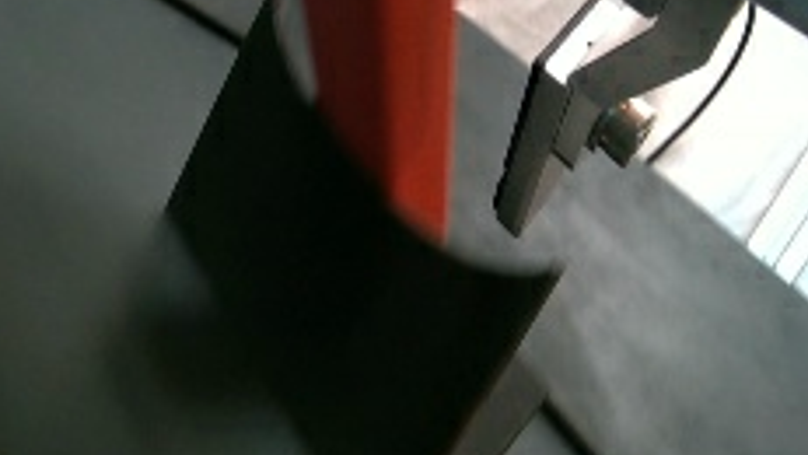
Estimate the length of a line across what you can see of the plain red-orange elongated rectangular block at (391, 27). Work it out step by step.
Real size: about 3.9 cm
Endpoints: (312, 42), (453, 16)
Size in pixels = sqrt((453 - 312)^2 + (42 - 16)^2) = 143 px
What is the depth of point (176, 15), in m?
0.45
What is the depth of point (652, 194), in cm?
42.6
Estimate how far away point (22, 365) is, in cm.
11.2
